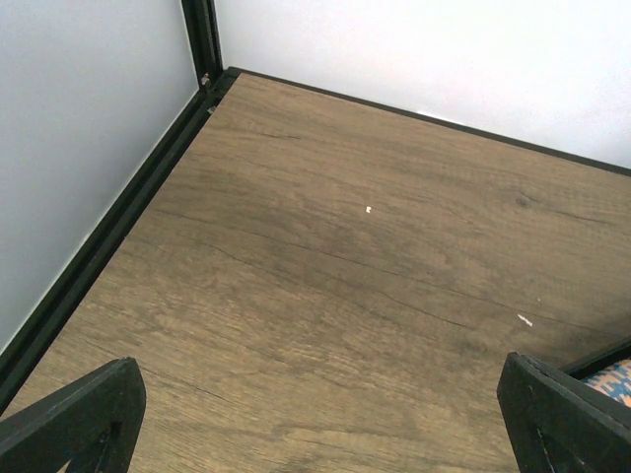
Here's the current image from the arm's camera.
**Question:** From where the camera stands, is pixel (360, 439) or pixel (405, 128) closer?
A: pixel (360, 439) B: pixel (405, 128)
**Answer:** A

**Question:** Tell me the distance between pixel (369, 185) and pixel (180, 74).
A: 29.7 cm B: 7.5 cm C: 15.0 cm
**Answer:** A

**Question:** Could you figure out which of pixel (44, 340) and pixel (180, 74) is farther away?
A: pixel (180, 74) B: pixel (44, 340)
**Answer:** A

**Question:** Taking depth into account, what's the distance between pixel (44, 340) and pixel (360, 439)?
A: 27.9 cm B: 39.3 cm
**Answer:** A

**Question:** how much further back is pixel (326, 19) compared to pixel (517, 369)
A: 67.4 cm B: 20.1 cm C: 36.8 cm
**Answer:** C

